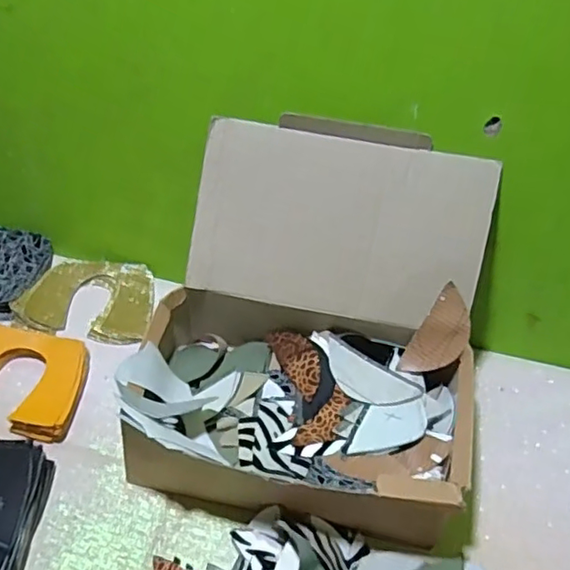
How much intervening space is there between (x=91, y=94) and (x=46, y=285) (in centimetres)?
25.0

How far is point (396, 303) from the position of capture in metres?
0.656

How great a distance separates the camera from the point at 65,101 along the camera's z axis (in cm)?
70.3

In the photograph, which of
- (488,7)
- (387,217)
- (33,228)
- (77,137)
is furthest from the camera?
(33,228)

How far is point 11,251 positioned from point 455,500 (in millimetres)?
628

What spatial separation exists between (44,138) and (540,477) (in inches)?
27.55

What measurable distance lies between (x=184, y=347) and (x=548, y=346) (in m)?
0.455

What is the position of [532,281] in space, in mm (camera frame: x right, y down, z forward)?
(290, -4, 700)

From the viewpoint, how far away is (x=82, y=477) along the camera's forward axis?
0.606 m

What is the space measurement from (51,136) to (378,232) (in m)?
0.418

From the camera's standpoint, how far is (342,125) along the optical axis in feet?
2.052

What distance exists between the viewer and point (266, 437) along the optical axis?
61.1 cm

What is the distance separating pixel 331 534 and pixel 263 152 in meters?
0.396

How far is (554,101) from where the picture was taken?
0.579m

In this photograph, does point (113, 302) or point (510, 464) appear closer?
point (510, 464)

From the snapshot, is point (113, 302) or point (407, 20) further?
point (113, 302)

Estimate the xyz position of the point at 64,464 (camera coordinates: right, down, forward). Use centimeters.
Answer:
(-22.7, 18.5, 61.6)

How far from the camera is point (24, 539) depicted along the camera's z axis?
0.539 meters

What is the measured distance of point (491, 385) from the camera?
2.395ft

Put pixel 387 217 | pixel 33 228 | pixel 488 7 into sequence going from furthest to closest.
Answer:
pixel 33 228 → pixel 387 217 → pixel 488 7

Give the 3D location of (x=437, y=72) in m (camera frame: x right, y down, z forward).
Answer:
(0.154, -0.214, 0.604)

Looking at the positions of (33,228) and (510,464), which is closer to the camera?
(510,464)

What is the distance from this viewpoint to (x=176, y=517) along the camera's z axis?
1.917 feet
